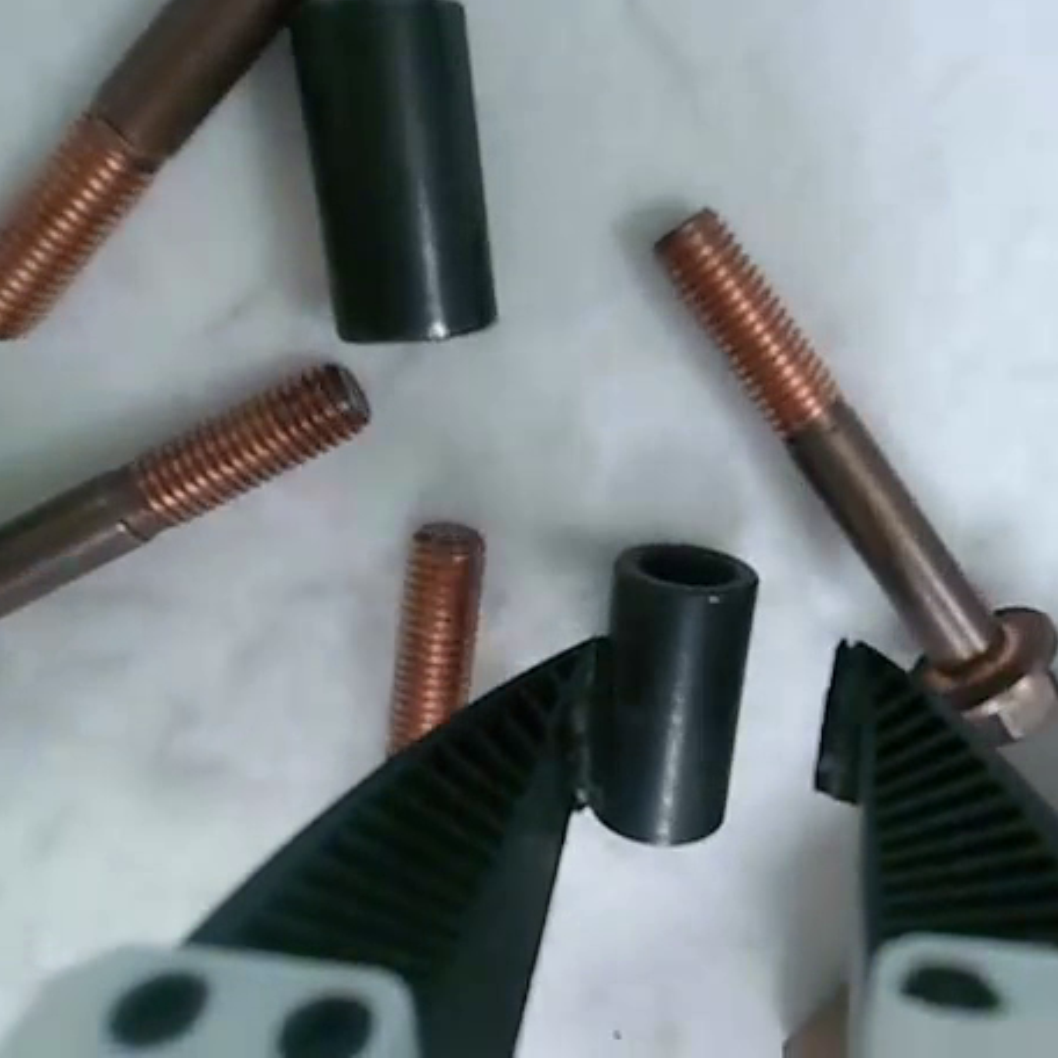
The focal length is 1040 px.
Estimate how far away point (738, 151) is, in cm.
12.1
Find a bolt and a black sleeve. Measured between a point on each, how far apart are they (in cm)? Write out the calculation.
Bolt: at (852, 465), depth ≈ 12.2 cm
Black sleeve: at (676, 690), depth ≈ 12.2 cm
Gap across the image ≈ 3.3 cm
Depth gap = 12.2 − 12.2 = 0.0 cm
Distance = √(gap across the image² + depth gap²) = √(3.3² + 0.0²) = 3.3 cm
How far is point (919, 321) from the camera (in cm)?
12.8
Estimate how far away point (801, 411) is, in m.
0.121
